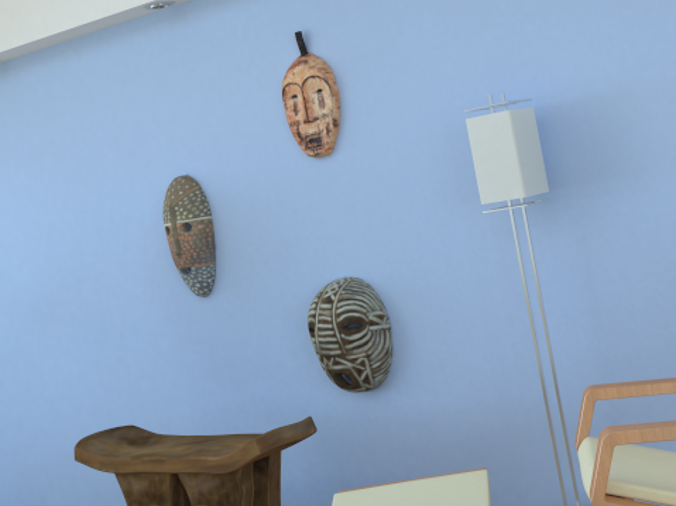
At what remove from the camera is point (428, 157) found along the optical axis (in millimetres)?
4704

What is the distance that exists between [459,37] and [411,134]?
42 cm

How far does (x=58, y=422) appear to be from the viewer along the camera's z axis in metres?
6.22

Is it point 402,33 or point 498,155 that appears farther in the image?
point 402,33

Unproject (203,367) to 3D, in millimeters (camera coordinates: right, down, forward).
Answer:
(-590, 502, 5571)

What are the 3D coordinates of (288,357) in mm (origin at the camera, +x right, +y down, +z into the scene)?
(-206, 435, 5271)

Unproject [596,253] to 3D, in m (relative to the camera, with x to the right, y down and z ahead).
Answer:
(0.90, 0.00, 4.35)

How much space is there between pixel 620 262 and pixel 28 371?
10.7 ft

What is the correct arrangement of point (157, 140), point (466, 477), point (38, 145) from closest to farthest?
1. point (466, 477)
2. point (157, 140)
3. point (38, 145)

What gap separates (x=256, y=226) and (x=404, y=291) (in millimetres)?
769

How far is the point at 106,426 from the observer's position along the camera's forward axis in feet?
19.7

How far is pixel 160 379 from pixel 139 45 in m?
1.51

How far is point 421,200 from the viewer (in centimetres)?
476

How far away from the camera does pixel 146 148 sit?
559 centimetres

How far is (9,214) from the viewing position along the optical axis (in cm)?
622

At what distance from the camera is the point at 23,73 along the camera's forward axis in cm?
600

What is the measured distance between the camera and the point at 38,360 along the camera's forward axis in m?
6.25

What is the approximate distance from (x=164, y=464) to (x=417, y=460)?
3.23 feet

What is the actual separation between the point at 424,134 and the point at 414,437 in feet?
3.92

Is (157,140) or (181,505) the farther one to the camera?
(157,140)

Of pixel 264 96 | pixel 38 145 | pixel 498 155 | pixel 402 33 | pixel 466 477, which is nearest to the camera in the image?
pixel 466 477

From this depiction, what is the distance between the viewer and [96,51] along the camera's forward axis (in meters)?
5.69
